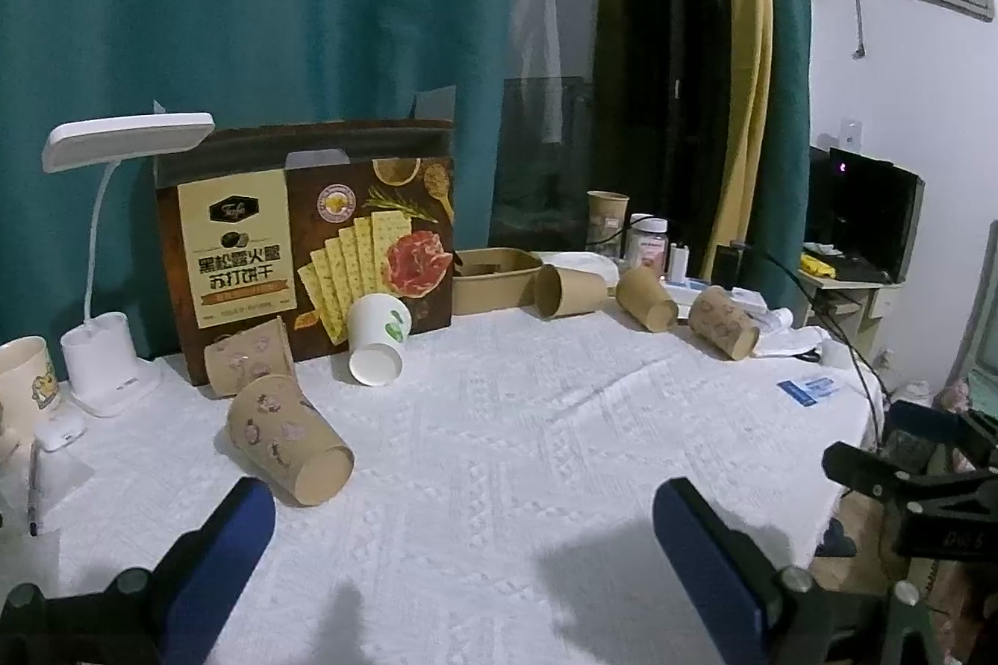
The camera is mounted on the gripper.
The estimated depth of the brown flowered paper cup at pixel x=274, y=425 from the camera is 0.307 m.
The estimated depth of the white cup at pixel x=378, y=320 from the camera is 0.473 m.
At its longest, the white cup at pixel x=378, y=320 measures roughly 0.103 m.
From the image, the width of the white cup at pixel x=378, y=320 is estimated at 0.059 m.
